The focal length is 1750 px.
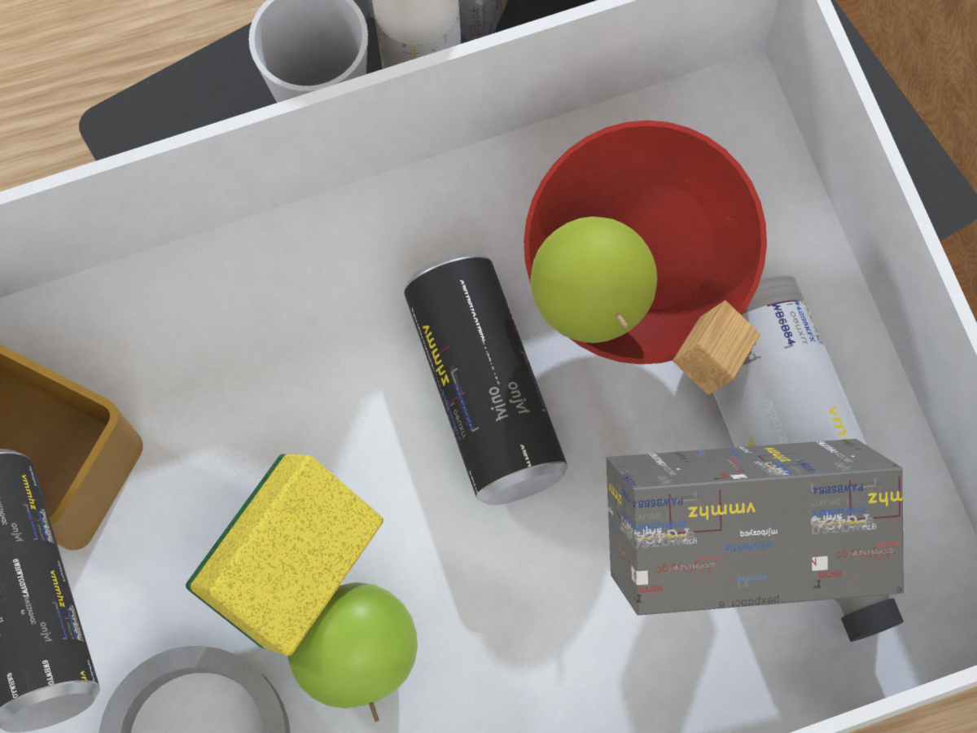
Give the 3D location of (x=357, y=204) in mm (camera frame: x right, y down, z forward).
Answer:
(-77, -96, 1036)

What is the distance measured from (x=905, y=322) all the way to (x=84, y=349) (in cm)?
46.7

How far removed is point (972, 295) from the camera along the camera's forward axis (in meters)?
1.906

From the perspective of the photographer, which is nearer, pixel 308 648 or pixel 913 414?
pixel 308 648

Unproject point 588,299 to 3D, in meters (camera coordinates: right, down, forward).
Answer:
(0.051, -0.034, 0.896)

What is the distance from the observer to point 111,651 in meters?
0.962

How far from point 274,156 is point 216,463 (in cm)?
17.6

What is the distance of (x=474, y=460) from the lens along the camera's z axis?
94.8 cm

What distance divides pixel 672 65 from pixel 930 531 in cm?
30.9

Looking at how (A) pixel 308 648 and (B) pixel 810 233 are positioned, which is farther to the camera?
(B) pixel 810 233

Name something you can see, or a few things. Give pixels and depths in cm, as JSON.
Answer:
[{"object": "sponge", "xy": [285, 553], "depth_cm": 88.6}, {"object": "box", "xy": [755, 525], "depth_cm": 83.2}]

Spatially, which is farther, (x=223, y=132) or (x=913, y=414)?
(x=913, y=414)

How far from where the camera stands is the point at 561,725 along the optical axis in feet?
3.110

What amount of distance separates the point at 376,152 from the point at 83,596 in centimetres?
30.0

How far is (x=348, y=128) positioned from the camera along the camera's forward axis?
96.9 centimetres

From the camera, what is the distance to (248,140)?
94.2 cm

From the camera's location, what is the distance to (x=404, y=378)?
100.5 centimetres

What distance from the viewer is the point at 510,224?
103.2 cm
